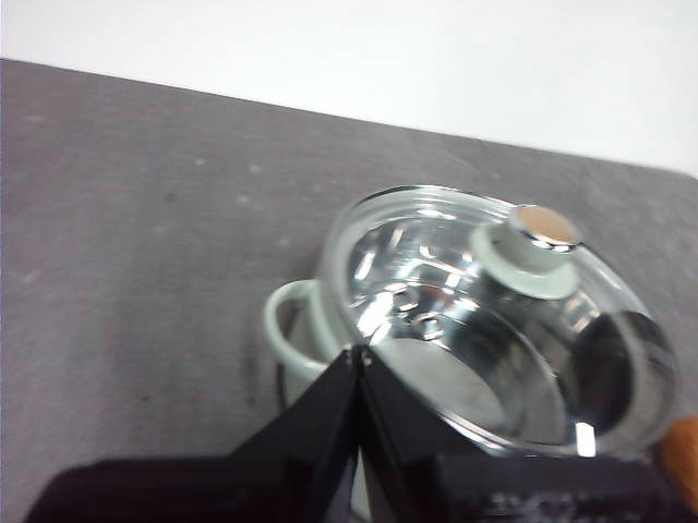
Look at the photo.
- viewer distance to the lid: 0.431 m.
